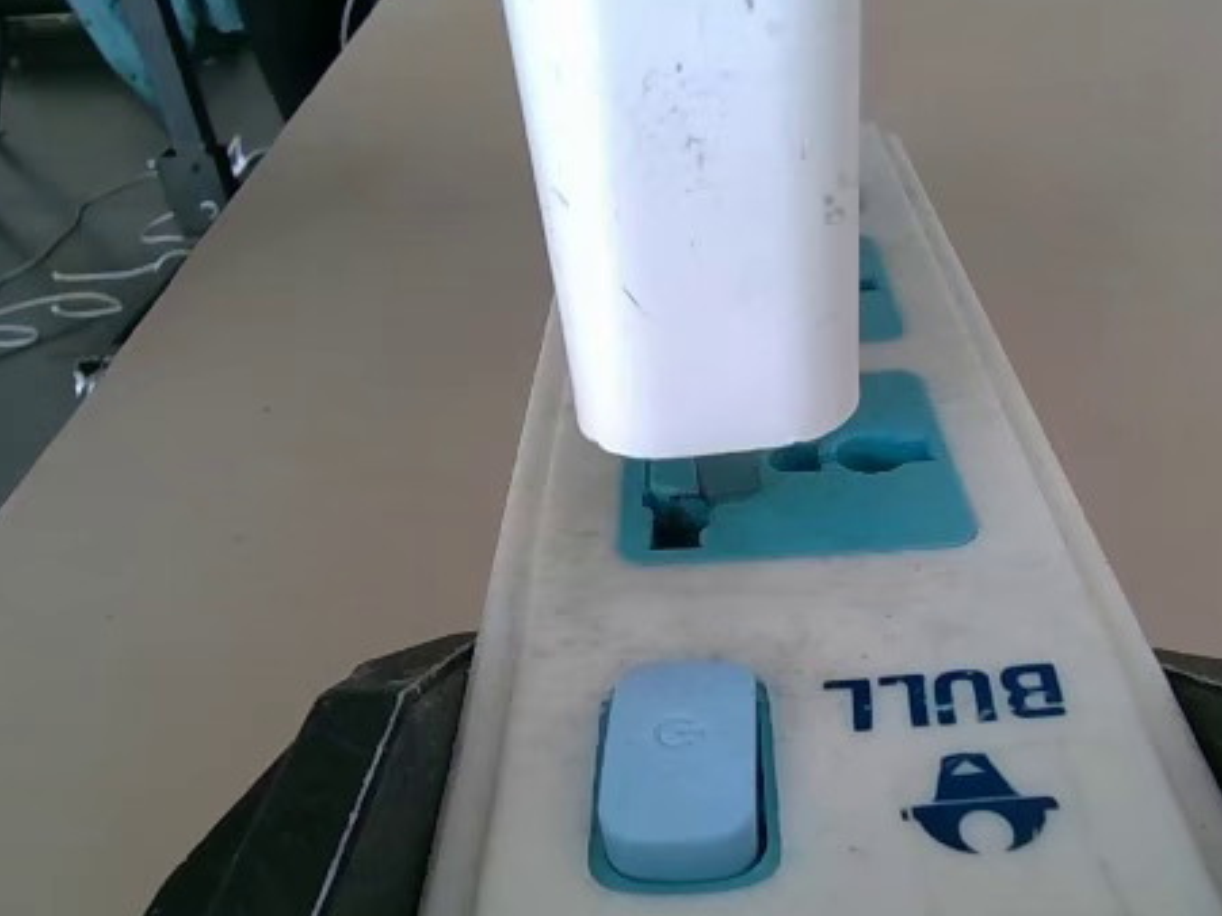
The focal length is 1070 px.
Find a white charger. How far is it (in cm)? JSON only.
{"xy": [689, 180], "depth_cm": 7.2}
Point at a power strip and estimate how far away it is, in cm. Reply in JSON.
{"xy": [838, 735], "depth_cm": 7.9}
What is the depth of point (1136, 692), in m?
0.080
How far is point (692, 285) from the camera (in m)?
0.076
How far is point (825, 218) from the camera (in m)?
0.076
